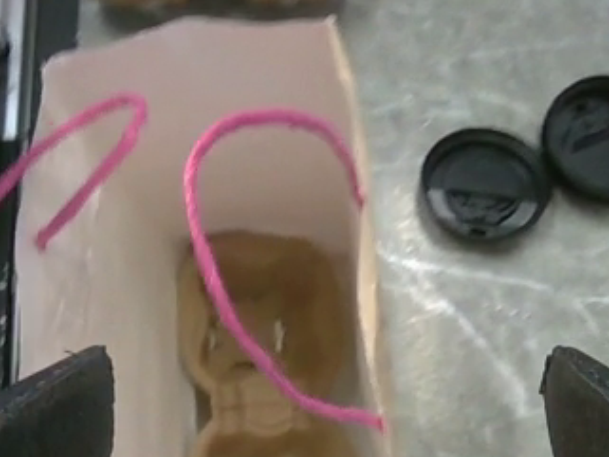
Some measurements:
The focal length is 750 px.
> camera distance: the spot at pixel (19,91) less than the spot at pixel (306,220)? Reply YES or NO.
NO
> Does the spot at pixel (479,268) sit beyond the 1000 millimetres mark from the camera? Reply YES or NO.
NO
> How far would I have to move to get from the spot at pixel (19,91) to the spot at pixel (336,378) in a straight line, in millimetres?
333
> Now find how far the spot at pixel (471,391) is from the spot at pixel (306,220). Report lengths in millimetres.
161
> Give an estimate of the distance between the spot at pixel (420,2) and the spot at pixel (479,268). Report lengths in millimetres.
226
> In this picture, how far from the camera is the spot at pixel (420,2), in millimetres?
602
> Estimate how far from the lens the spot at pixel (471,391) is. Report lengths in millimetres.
491
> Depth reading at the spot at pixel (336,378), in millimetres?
475
